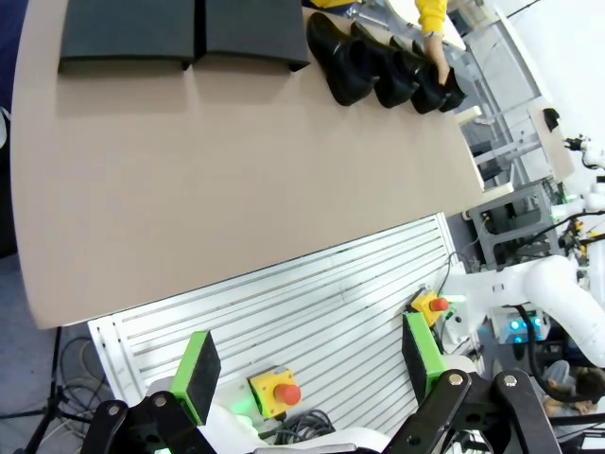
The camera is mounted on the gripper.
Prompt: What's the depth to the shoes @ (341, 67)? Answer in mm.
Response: 664 mm.

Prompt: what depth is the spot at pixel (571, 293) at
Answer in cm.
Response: 63.4 cm.

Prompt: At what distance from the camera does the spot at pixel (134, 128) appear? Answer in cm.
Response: 45.6 cm.

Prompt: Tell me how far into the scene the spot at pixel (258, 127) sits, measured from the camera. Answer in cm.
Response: 58.7 cm.

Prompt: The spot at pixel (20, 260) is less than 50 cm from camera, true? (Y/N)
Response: Y.

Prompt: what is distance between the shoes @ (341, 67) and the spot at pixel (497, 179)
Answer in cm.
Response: 259.5 cm.

